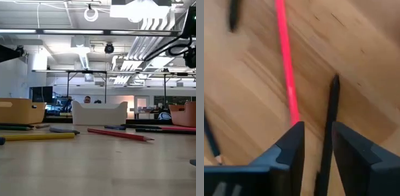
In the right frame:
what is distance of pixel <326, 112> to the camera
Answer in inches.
7.1 inches
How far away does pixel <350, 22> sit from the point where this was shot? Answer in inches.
7.0 inches
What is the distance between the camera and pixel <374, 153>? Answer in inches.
2.6 inches
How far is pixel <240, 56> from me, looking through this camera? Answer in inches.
7.3 inches
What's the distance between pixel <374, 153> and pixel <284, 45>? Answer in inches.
5.7 inches
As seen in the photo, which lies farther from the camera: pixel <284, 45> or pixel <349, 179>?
pixel <284, 45>
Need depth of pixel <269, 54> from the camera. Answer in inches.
7.2 inches
